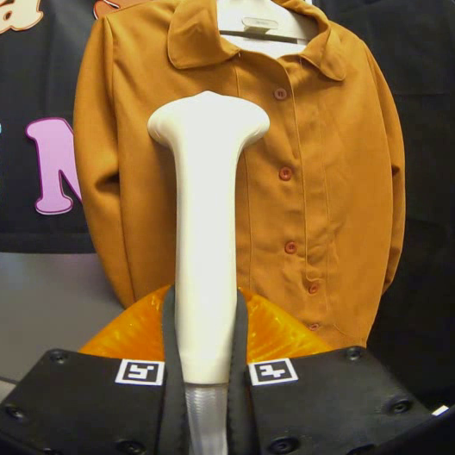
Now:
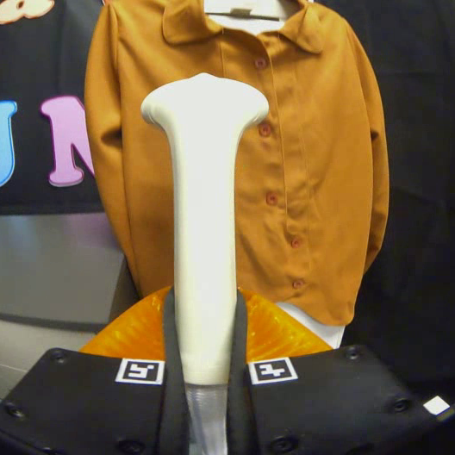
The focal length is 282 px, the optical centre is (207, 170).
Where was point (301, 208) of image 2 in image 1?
[320, 253]
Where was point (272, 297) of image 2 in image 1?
hidden
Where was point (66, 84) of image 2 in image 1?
[54, 105]
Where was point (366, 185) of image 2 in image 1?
[386, 224]
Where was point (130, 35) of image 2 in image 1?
[128, 56]
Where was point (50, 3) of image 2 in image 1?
[38, 15]
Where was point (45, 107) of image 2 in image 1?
[31, 129]
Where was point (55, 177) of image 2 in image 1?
[42, 205]
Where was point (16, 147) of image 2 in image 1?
[0, 172]
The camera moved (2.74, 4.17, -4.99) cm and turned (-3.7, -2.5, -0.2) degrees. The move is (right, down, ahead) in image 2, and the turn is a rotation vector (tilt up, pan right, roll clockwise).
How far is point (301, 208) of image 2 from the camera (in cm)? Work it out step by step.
In image 1: (320, 253)
Lens distortion: too large to triangulate
Estimated depth ≈ 37.2 cm
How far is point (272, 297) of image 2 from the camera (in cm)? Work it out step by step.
In image 1: hidden, so can't triangulate
Estimated depth ≈ 36.9 cm
